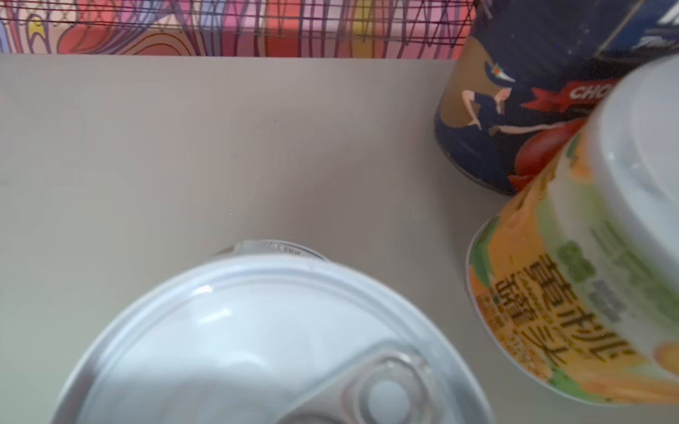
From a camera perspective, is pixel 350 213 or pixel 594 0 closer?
pixel 594 0

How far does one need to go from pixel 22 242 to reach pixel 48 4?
39.9cm

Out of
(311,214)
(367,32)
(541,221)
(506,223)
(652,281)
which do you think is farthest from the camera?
(367,32)

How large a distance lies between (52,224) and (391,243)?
0.559 feet

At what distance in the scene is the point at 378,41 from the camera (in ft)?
1.423

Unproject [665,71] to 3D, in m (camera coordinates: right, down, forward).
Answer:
(0.079, -0.034, 0.107)

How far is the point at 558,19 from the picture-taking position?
0.124 metres

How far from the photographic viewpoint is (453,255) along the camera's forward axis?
0.578ft

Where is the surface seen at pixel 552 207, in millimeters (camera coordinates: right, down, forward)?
(58, -2, 118)

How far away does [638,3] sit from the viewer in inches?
4.35

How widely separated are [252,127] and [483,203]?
0.405 ft

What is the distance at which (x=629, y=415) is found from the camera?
15.8cm

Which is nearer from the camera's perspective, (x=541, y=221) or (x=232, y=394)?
(x=232, y=394)

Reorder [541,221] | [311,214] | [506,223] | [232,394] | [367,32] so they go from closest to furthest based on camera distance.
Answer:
[232,394] → [541,221] → [506,223] → [311,214] → [367,32]

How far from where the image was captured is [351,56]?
1.478ft

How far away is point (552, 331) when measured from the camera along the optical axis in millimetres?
131

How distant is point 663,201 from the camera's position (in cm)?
9.2

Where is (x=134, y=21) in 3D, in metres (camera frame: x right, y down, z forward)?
(-0.261, -0.230, 0.392)

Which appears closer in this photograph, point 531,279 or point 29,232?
point 531,279

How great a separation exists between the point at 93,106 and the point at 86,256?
0.096 meters

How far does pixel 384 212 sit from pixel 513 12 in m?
0.089

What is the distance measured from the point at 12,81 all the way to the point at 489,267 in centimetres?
29.5

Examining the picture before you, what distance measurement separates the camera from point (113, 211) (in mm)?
163
